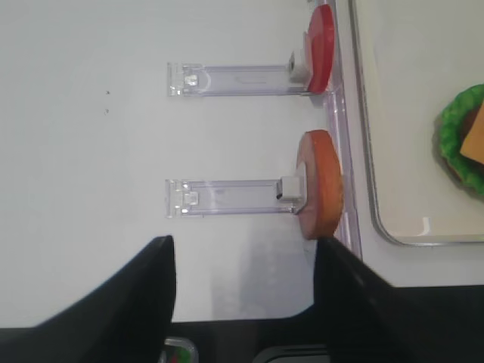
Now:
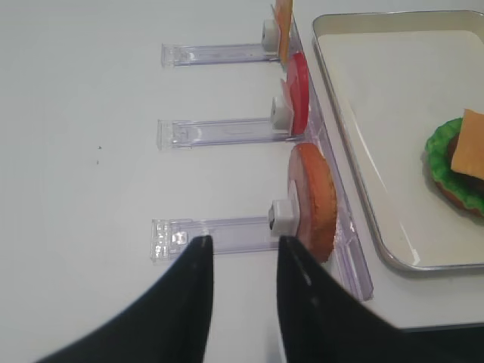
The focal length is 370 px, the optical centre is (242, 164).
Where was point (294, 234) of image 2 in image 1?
[299, 208]
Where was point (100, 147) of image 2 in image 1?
[108, 92]
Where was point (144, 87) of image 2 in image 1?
[150, 15]
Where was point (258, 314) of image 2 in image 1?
[260, 271]
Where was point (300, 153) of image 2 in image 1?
[315, 147]
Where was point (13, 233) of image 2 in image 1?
[34, 183]
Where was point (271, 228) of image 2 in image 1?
[278, 198]
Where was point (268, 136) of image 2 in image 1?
[283, 89]
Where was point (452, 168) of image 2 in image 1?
[461, 152]
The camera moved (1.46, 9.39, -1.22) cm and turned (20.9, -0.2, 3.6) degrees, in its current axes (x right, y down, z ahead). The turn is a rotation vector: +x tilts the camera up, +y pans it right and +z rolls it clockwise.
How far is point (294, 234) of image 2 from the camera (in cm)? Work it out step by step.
Match in image 1: (299, 208)
Lens distortion: small
With the camera's turn undone = (299, 208) rotated by (-20.9, 0.2, -3.6) degrees = (315, 354)
Shift in y = 354 − 234 = 120 px
Pixels from centre = 354 − 164 = 190 px
Depth = (focal length × move down − pixels from centre × move ahead) ÷ shift = (370 × 9.39 − 190 × (-1.22)) ÷ 120 = (3474.3 − (-231.8)) ÷ 120 = 3706.1 ÷ 120 = 30.9 cm
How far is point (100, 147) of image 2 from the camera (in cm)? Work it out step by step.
Match in image 1: (108, 92)
Lens distortion: small
With the camera's turn undone = (108, 92) rotated by (-20.9, 0.2, -3.6) degrees = (109, 237)
Shift in y = 237 − 147 = 90 px
Pixels from centre = 237 − 164 = 73 px
Depth = (focal length × move down − pixels from centre × move ahead) ÷ shift = (370 × 9.39 − 73 × (-1.22)) ÷ 90 = (3474.3 − (-89.06)) ÷ 90 = 3563.36 ÷ 90 = 39.6 cm
